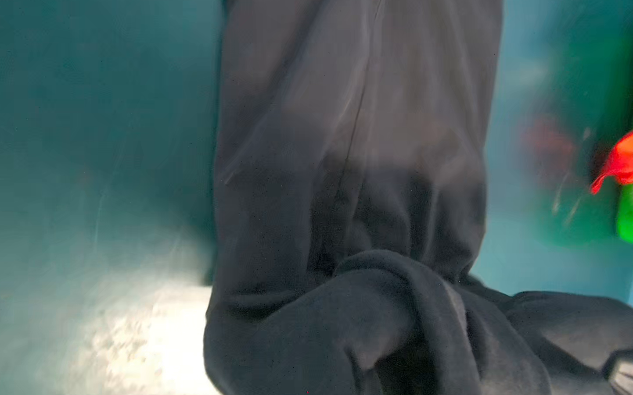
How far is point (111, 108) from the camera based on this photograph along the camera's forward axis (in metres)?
0.152

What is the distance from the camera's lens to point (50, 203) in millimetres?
148

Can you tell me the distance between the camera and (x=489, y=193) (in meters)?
0.276

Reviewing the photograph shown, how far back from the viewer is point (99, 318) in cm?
16.2

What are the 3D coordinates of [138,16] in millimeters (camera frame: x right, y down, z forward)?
(-85, -82, 150)

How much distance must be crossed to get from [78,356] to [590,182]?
1.773 ft

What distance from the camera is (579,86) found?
32.5 cm

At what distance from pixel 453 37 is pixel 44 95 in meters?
0.238

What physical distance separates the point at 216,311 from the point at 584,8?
1.554 feet

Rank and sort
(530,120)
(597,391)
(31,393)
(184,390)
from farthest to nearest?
1. (530,120)
2. (184,390)
3. (31,393)
4. (597,391)

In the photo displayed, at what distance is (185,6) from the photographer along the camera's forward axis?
157 millimetres

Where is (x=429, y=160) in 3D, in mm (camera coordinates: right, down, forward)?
(86, -26, 214)

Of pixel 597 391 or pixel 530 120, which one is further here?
pixel 530 120

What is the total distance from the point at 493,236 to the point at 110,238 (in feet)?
1.026

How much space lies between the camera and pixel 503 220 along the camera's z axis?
29.2 cm

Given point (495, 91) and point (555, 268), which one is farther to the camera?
point (555, 268)

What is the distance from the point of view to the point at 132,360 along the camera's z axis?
0.171m

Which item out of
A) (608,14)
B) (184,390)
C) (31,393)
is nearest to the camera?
(31,393)

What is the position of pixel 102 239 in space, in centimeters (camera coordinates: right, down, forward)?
(-10.4, 1.9, 15.8)

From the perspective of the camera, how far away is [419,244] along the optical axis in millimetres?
219

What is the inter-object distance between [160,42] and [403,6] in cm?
14.6

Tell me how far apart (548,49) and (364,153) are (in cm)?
26.9

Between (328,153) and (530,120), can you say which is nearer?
(328,153)
